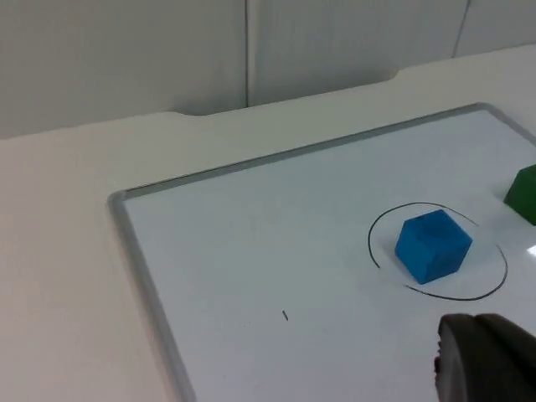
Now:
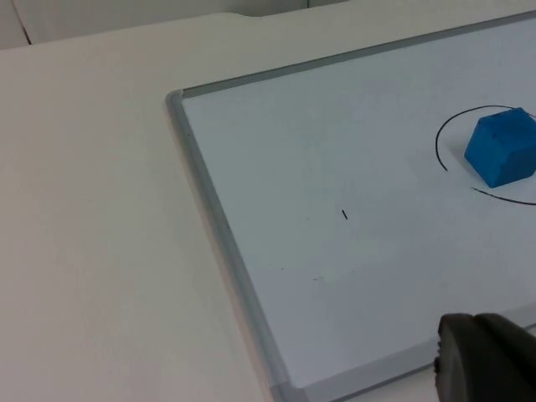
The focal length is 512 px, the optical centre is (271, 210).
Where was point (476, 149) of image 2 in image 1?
[404, 248]
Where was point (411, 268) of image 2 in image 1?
[348, 371]
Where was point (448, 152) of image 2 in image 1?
[380, 250]
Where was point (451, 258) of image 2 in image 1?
[386, 359]
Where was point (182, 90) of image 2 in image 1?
[124, 191]
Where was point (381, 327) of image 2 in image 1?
out of view
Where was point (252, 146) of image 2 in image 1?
[194, 247]
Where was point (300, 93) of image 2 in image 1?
[241, 191]
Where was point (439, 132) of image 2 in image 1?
[371, 230]
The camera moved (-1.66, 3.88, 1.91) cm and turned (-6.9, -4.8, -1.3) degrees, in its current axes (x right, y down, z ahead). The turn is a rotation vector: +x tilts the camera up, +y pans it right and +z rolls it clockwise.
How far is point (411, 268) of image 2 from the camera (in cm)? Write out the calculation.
In image 1: (348, 371)
Lens distortion: small
With the camera's turn undone = (348, 371) rotated by (6.9, 4.8, 1.3) degrees = (387, 309)
Parallax in y = 309 − 268 = 41 px
Pixels from centre = 309 − 210 = 99 px
Depth = (focal length × move down − pixels from centre × move ahead) / parallax = (512 × 3.88 − 99 × 1.91) / 41 = (1986.56 − 189.09) / 41 = 1797.47 / 41 = 43.8 cm
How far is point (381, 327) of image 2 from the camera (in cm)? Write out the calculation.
In image 1: out of view, so can't triangulate
Depth by eye ≈ 40.9 cm
